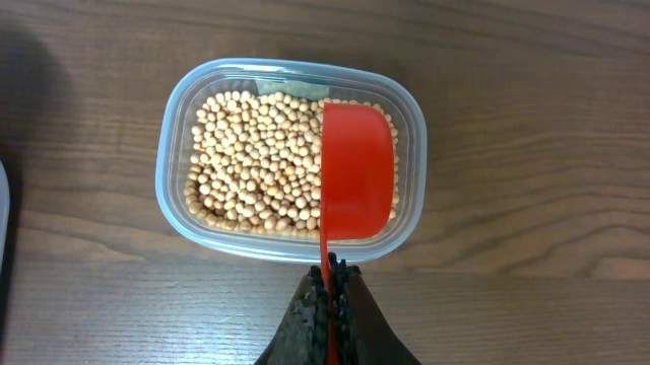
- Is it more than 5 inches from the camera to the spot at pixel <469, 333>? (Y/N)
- Y.
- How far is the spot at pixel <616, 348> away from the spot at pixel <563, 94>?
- The distance is about 8.4 inches.
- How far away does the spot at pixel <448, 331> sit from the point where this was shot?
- Depth: 10.3 inches.
